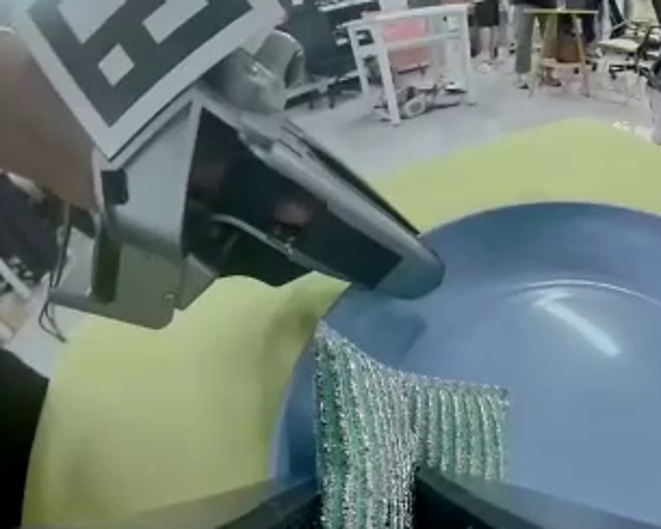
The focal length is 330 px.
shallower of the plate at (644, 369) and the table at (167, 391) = the plate
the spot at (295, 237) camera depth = 126 millimeters
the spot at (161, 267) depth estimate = 128 millimeters
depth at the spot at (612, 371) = 114 millimeters
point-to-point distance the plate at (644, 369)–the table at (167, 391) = 275 millimeters
